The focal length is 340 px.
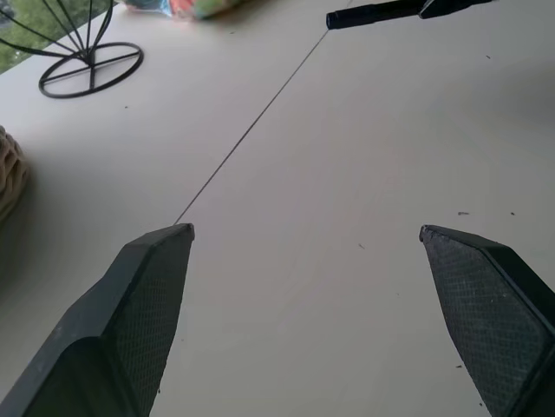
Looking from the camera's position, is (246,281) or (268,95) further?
(268,95)

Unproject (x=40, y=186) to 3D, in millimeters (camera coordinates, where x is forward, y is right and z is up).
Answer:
(295, -207, 20)

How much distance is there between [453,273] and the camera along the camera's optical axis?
8.6 centimetres

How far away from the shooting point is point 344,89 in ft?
1.009

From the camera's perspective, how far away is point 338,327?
6.93 inches

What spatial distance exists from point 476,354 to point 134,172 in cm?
27.4

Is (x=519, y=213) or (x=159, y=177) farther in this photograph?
(x=159, y=177)

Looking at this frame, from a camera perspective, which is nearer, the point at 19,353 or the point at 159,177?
the point at 19,353

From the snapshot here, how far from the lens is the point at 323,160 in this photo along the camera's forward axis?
0.255 m

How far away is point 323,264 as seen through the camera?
20.0 centimetres

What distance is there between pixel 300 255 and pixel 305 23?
0.321m

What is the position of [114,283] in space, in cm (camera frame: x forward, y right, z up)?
(6.6, -3.1, -1.4)

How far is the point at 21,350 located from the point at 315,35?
38.9 cm

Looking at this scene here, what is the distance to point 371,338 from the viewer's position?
169mm

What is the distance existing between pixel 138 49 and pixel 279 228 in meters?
0.358

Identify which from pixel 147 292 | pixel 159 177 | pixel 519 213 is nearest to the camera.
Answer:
pixel 147 292

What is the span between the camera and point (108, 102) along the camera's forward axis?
1.214ft

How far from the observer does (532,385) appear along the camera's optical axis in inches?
2.36

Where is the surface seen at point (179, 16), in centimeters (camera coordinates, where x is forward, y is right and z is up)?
(45.7, -13.2, 26.2)

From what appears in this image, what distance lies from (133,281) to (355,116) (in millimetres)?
250

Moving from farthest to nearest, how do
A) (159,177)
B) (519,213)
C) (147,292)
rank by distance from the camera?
(159,177)
(519,213)
(147,292)

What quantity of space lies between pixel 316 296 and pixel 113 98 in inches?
12.73

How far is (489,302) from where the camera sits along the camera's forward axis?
0.071 m
